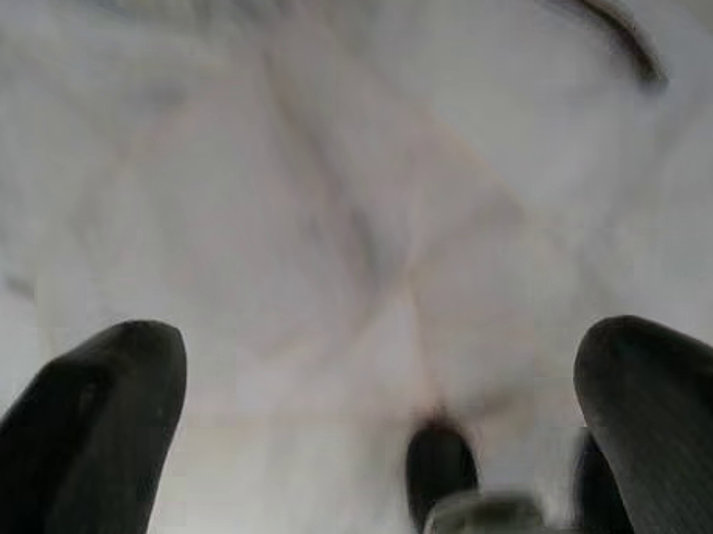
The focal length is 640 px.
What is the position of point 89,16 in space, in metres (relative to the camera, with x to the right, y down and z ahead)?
(-0.330, -0.310, 0.789)

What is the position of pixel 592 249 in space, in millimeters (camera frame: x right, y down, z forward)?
(250, -18, 675)

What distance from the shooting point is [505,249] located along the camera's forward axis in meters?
0.672

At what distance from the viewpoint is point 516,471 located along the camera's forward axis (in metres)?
0.631

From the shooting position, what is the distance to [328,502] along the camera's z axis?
0.622 metres

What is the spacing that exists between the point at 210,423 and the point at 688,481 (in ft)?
1.994

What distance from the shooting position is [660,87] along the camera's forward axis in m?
0.772

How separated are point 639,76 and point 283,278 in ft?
1.540

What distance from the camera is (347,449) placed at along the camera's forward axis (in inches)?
24.87

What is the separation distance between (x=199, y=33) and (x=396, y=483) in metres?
0.546

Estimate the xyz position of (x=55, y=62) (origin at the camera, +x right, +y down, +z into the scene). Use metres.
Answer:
(-0.368, -0.249, 0.776)

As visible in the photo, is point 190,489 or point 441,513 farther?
point 190,489

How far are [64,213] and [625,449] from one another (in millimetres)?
699

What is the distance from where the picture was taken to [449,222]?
26.63 inches

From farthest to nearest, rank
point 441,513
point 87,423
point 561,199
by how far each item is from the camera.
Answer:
1. point 561,199
2. point 441,513
3. point 87,423

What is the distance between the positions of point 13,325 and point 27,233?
0.331ft

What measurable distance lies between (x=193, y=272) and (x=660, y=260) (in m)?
0.494

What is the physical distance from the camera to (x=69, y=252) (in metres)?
0.669

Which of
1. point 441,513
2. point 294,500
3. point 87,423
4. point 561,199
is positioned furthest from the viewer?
point 561,199

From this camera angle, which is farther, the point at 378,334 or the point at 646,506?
the point at 378,334

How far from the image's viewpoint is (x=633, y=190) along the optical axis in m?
0.697

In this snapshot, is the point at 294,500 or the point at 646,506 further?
the point at 294,500

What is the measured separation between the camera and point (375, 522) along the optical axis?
0.620m
